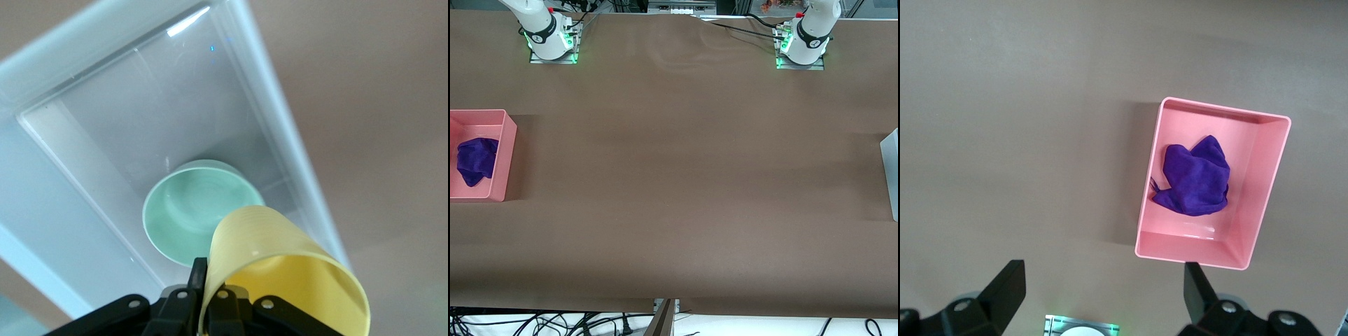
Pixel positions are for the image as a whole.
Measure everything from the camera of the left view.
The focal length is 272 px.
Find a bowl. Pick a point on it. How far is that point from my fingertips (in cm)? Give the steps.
Where the fingertips would meet: at (209, 273), depth ≈ 16.4 cm
Bowl: at (190, 217), depth ≈ 31.8 cm
Forward = object depth - fingertip depth = 31.8 - 16.4 = 15.4 cm
Right of the fingertips ≈ -3.2 cm
Down from the fingertips ≈ -0.8 cm
Total distance = sqrt(forward^2 + right^2 + down^2) = sqrt(15.4^2 + (-3.2)^2 + (-0.8)^2) = 15.7 cm
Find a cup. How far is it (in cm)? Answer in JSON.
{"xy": [294, 279], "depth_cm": 18.8}
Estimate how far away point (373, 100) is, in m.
0.269
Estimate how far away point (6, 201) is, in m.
0.284
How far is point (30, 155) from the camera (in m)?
0.284
